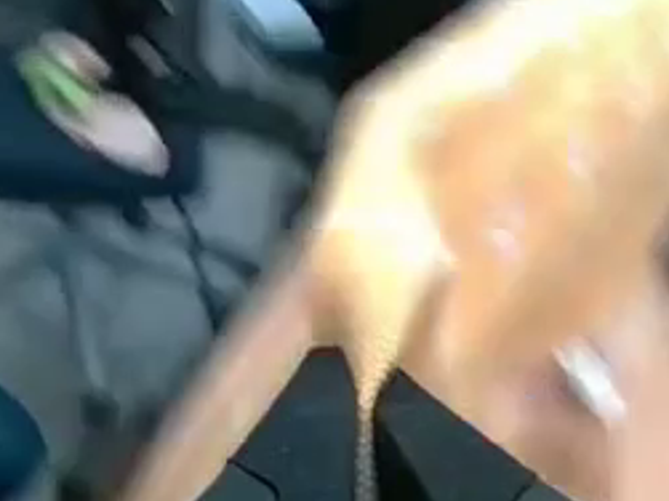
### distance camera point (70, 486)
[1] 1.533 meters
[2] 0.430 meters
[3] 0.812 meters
2

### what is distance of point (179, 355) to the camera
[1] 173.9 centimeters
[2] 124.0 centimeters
1

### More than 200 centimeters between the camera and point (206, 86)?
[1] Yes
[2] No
2

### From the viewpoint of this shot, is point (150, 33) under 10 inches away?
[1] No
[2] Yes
1

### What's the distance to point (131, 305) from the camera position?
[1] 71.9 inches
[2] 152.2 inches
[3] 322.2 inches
1

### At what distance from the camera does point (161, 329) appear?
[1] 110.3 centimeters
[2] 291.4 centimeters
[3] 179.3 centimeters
3

